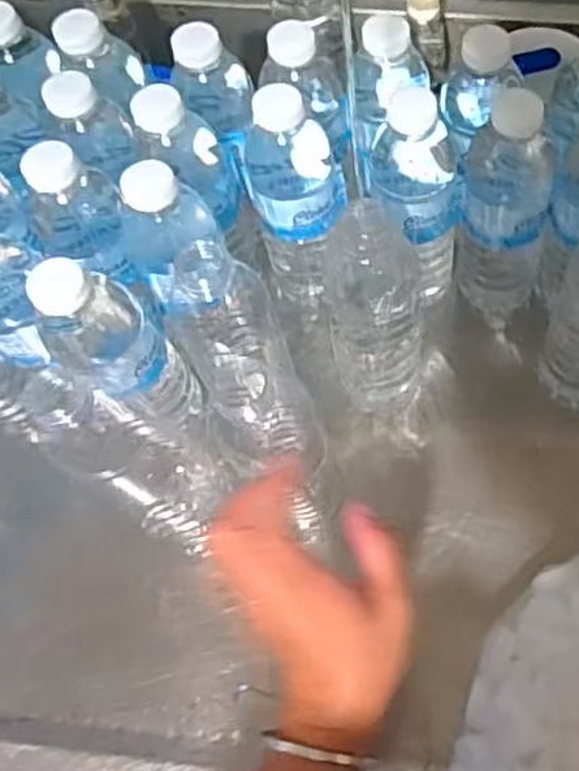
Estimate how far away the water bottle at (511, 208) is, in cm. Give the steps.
Edges: (512, 87), (498, 330)
Actual size ≈ 17.4 cm
Size in pixels = sqrt((512 - 498)^2 + (330 - 87)^2) = 243 px
Focal length ≈ 780 px
Depth = focal length * actual size / size in pixels = 780 * 17.4 / 243 = 55.9 cm
